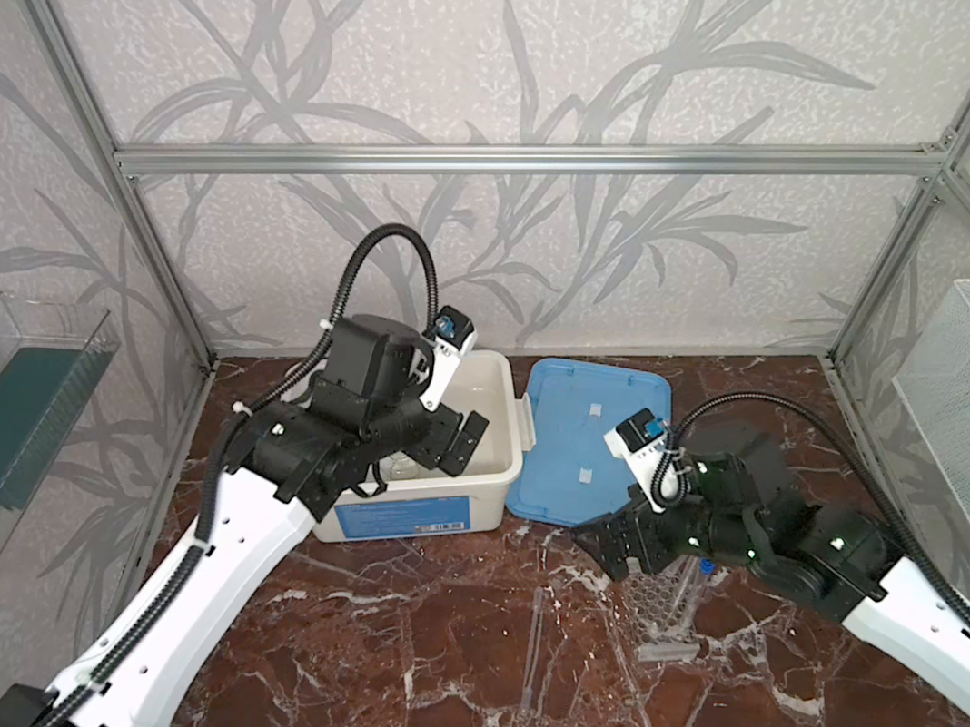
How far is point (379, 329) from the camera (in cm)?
52.6
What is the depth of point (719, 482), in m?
0.54
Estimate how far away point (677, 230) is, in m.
1.09
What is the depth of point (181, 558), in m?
0.44
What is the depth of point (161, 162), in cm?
95.8
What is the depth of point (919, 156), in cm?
95.8
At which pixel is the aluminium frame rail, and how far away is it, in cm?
(130, 161), 95.5 cm
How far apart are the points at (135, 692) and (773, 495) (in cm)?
46.8
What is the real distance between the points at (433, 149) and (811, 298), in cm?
71.7
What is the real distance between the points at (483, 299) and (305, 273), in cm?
31.0
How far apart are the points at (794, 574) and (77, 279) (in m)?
0.95
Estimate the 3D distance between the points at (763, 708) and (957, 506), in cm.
34.1
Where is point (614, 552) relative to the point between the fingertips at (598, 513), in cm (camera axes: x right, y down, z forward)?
-0.2, 2.1, -10.2
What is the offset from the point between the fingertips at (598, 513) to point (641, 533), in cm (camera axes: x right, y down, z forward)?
2.3, 0.3, -10.6
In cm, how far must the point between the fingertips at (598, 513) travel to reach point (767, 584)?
21.8
